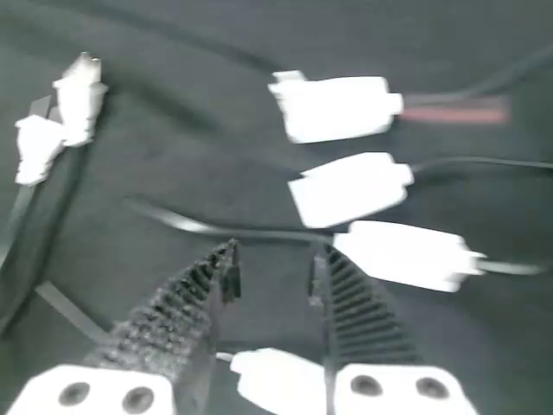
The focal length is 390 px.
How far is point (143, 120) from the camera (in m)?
0.241
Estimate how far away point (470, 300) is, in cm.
20.7
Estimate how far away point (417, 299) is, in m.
0.210
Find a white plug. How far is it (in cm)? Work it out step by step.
Location: (425, 258)
Endpoints: (333, 240), (477, 268)
Size in the image = √((477 − 333)² + (268 − 240)²) = 147 px
Actual size ≈ 7.7 cm
Distance from the camera = focal length × actual size / size in the image = 390 × 7.7 / 147 = 20.4 cm
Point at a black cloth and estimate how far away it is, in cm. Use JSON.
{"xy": [191, 137], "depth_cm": 23.6}
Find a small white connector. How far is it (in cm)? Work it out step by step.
Location: (337, 108)
Endpoints: (280, 107), (403, 107)
Size in the image = 403 − 280 = 123 px
Actual size ≈ 7.0 cm
Distance from the camera = focal length × actual size / size in the image = 390 × 7.0 / 123 = 22.2 cm
